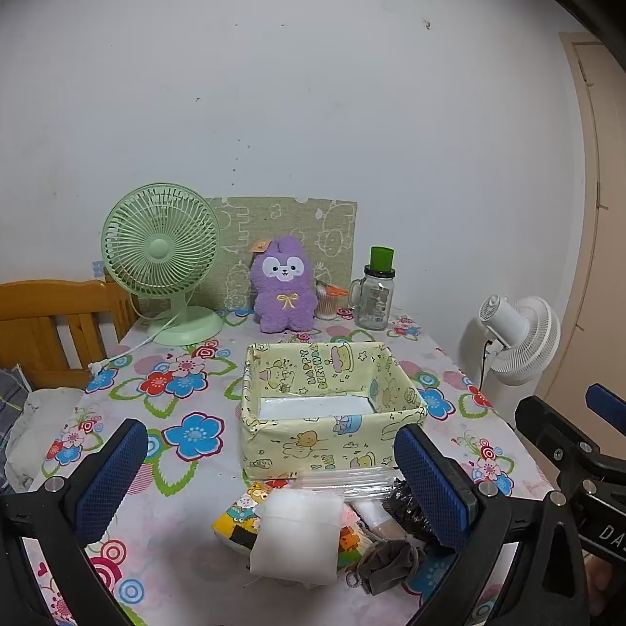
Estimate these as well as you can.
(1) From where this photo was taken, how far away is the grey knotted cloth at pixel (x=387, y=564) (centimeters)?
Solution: 17.8
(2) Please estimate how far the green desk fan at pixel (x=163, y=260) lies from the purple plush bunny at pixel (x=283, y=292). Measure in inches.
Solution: 10.3
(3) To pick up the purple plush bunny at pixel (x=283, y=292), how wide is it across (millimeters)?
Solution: 137
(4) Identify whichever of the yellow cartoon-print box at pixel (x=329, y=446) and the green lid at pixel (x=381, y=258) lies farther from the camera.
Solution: green lid
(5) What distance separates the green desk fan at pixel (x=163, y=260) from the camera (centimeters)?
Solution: 46.7
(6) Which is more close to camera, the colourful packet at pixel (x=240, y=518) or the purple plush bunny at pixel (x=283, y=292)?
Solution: colourful packet
